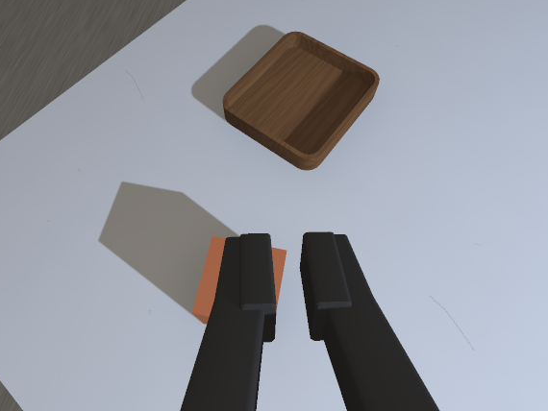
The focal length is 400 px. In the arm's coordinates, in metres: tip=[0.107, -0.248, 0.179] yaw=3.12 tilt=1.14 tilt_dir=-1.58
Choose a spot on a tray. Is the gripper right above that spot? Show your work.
Tray: at (300, 99)
Where the gripper would land, going straight down: (274, 324)
Error right in the picture ≈ 0.028 m
Error up in the picture ≈ 0.165 m
Picture right, in the arm's axes = (cos(yaw), sin(yaw)) = (cos(3.12), sin(3.12)) = (-1.000, 0.022)
Picture up, in the arm's axes = (-sin(yaw), cos(yaw)) = (-0.022, -1.000)
Move = error right × picture right + error up × picture up = 0.028 × (-1.000, 0.022) + 0.165 × (-0.022, -1.000) = (-0.032, -0.164) m
Target = tip + move = (0.107, -0.248) + (-0.032, -0.164) = (0.075, -0.412) m
Distance to move = √((-0.032)² + (-0.164)²) = 0.167 m
Lined up (within 0.02 m)? 0.167 ≥ 0.02, so no
